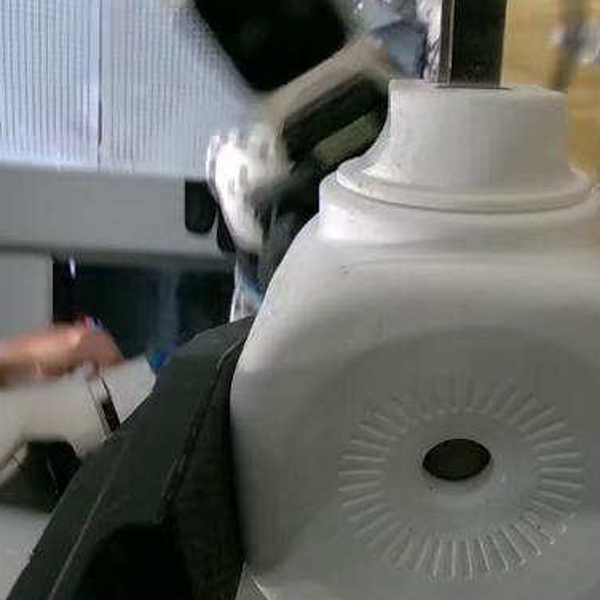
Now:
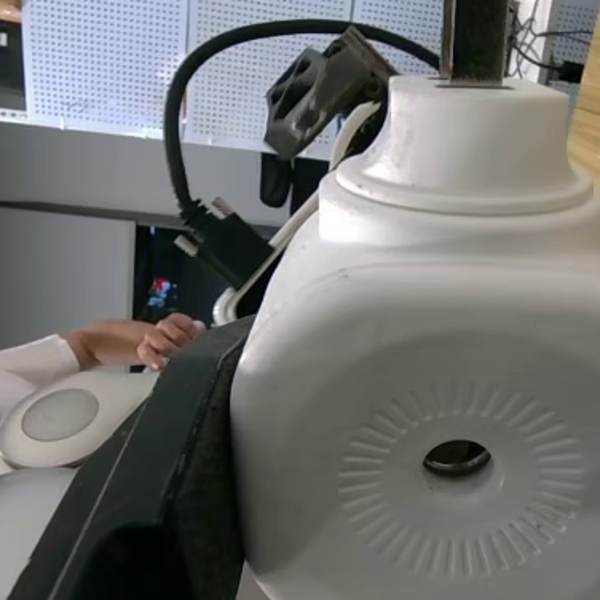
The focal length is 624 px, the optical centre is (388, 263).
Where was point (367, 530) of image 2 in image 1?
moved
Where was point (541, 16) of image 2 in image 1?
hidden
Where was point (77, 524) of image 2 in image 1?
on the gripper
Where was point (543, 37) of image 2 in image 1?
hidden
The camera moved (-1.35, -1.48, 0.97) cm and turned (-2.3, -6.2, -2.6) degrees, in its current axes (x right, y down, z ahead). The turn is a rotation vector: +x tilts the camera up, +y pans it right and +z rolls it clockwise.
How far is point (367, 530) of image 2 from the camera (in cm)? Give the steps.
In image 1: it moved, so can't triangulate
Depth ≈ 7.8 cm
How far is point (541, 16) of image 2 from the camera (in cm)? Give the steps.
In image 1: hidden, so can't triangulate
Depth ≈ 88.1 cm
